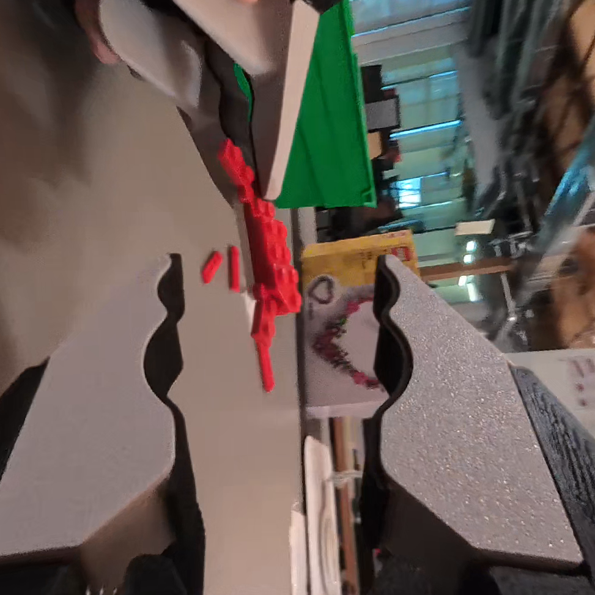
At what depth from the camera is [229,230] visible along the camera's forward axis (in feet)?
1.169

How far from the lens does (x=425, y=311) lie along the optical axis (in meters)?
0.108

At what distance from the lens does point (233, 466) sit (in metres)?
0.304

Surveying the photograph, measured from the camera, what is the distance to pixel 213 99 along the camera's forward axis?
0.180 meters

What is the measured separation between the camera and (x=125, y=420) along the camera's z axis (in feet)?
0.262

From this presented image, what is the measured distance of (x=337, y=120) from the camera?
1.296 feet

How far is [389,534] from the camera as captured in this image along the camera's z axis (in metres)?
0.074

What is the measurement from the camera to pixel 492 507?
0.068 meters

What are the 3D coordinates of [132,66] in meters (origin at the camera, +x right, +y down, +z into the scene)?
(-0.053, -0.074, 0.156)

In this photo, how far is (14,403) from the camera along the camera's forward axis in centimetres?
8.3

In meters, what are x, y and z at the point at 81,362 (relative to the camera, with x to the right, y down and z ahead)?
(-0.041, 0.012, 0.092)
